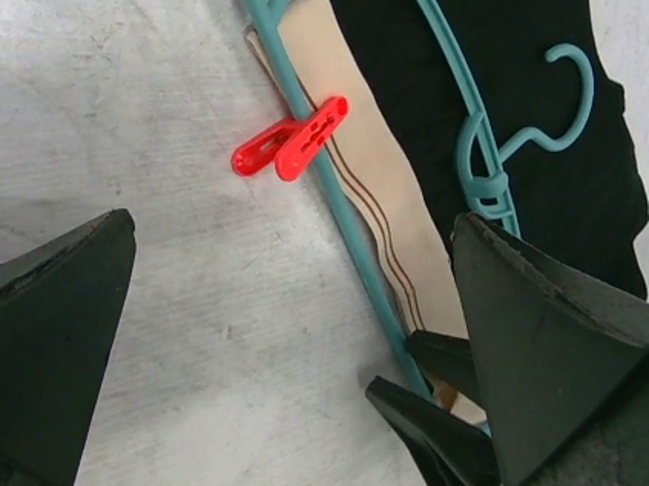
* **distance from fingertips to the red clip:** 7.5 cm.
